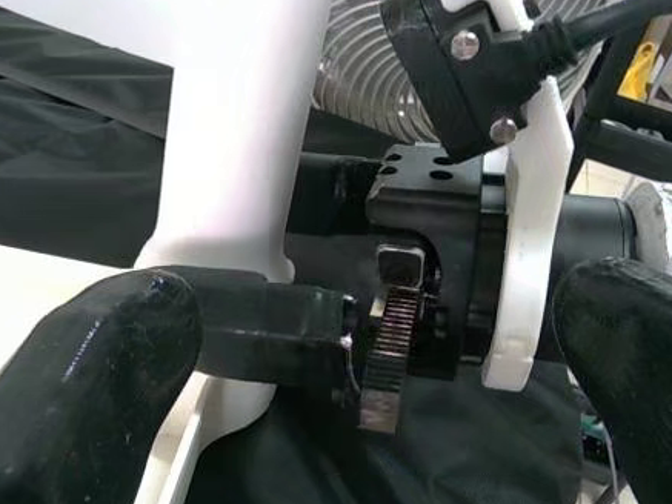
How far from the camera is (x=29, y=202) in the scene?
0.917 feet

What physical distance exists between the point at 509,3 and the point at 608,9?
0.064ft

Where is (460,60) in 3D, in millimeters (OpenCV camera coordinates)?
(25, -38, 123)

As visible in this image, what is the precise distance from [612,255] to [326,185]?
0.260ft

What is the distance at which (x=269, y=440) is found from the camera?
20.0 centimetres

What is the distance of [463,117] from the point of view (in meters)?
0.130

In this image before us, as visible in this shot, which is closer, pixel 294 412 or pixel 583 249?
pixel 583 249

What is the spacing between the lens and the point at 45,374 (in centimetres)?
6.3

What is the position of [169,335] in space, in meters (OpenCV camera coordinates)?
(-0.023, 0.012, 0.086)

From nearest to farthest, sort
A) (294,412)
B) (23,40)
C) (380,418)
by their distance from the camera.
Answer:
(380,418)
(294,412)
(23,40)

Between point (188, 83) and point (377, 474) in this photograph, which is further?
point (377, 474)

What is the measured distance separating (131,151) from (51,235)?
0.091 metres

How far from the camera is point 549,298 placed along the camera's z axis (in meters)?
0.144

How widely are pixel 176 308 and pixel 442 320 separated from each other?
3.14 inches

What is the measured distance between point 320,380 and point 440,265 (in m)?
0.039

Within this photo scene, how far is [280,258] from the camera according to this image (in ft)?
0.597

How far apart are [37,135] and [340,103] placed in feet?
0.722

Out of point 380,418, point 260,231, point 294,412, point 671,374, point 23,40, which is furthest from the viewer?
point 23,40

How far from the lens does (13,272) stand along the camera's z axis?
7.76 inches

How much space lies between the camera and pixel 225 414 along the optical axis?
0.631 ft

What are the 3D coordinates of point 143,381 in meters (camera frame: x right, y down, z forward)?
(-0.024, 0.016, 0.078)

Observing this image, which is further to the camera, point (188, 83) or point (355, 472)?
point (355, 472)

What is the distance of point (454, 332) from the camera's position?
0.152 metres
